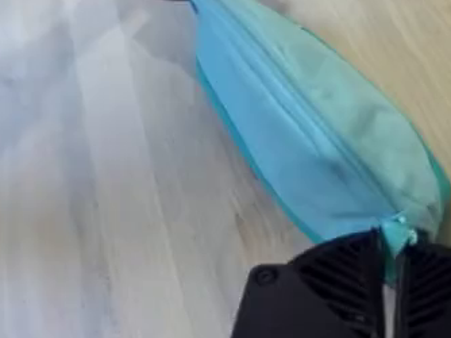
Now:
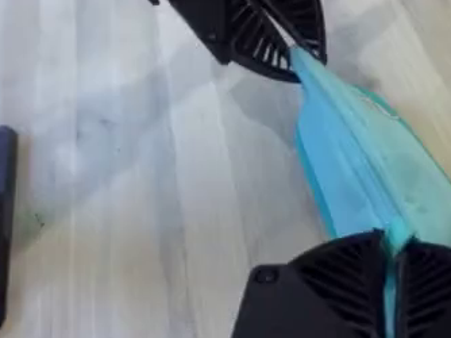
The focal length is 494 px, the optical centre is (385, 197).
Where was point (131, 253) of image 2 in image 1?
[42, 211]
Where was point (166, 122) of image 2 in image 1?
[72, 74]
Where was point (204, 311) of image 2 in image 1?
[118, 260]
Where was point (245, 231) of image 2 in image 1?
[156, 174]
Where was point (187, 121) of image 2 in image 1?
[93, 70]
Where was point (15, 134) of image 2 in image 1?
out of view
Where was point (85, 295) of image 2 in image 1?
out of view
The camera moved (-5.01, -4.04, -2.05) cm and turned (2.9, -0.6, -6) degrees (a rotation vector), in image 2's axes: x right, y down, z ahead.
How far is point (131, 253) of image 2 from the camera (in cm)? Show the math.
Match in image 1: (42, 211)
Lens distortion: small
With the camera's turn undone = (42, 211) rotated by (-2.9, 0.6, 6) degrees = (48, 200)
Shift in x = 48 − 131 = -83 px
Pixels from centre = 48 − 385 = -337 px
Depth = (focal length × move right − pixels from centre × move ahead) ÷ shift = (494 × (-5.01) − (-337) × (-2.05)) ÷ (-83) = (-2474.94 − 690.85) ÷ (-83) = -3165.79 ÷ (-83) = 38.1 cm
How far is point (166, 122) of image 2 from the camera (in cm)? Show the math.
Match in image 1: (72, 74)
Lens distortion: small
With the camera's turn undone = (72, 74) rotated by (-2.9, 0.6, 6) degrees = (96, 70)
Shift in x = 96 − 166 = -70 px
Pixels from centre = 96 − 385 = -289 px
Depth = (focal length × move right − pixels from centre × move ahead) ÷ shift = (494 × (-5.01) − (-289) × (-2.05)) ÷ (-70) = (-2474.94 − 592.45) ÷ (-70) = -3067.39 ÷ (-70) = 43.8 cm
